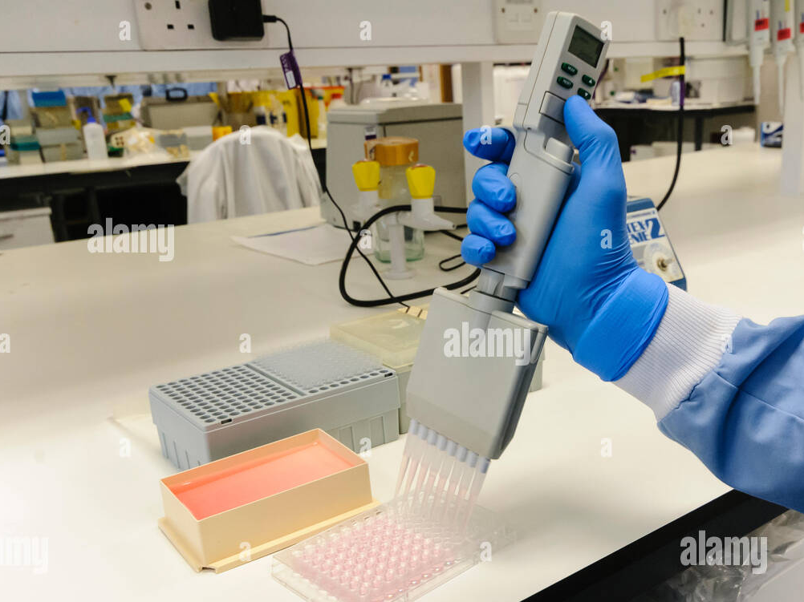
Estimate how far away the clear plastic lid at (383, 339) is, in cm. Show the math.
Edge pixels: (329, 336), (420, 336)
True size ~ 11.2 cm
Size in the image = 420 - 329 = 91 px
Focal length ~ 770 px
Depth = focal length * true size / size in the image = 770 * 11.2 / 91 = 94.8 cm
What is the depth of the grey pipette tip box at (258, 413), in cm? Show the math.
Edge pixels: (151, 415), (398, 390)
True size ~ 26.6 cm
Size in the image = sqrt((398 - 151)**2 + (415 - 390)**2) = 248 px
Depth = focal length * true size / size in the image = 770 * 26.6 / 248 = 82.6 cm
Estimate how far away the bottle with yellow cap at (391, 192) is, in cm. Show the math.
Edge pixels: (400, 136), (408, 261)
True size ~ 23.1 cm
Size in the image = sqrt((408 - 400)**2 + (261 - 136)**2) = 125 px
Depth = focal length * true size / size in the image = 770 * 23.1 / 125 = 142.3 cm
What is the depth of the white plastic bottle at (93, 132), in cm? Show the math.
Edge pixels: (89, 109), (98, 159)
True size ~ 25.8 cm
Size in the image = sqrt((98 - 89)**2 + (159 - 109)**2) = 51 px
Depth = focal length * true size / size in the image = 770 * 25.8 / 51 = 389.5 cm
